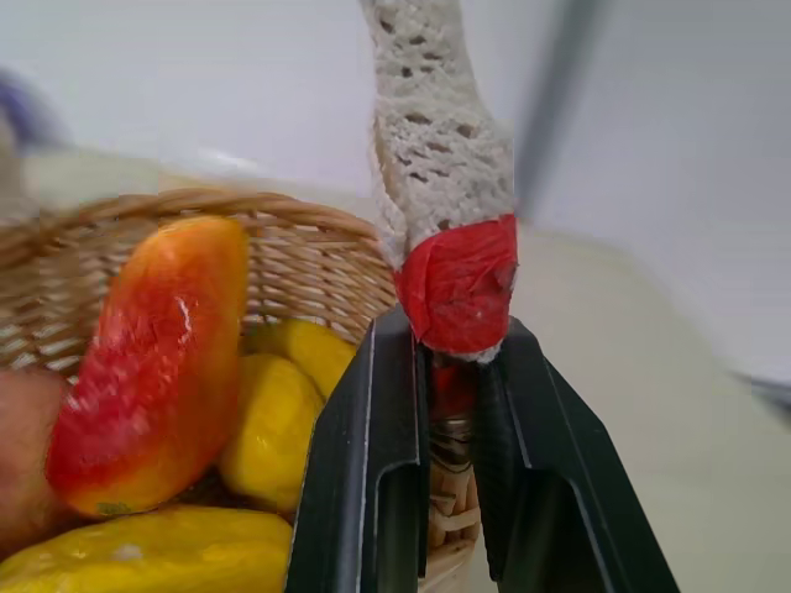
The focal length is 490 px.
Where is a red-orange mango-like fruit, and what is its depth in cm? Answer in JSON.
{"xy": [147, 360], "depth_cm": 14.9}
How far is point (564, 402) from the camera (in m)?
0.066
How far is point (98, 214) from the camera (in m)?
0.202
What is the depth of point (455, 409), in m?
0.076
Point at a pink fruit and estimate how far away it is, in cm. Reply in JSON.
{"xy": [19, 460], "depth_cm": 15.5}
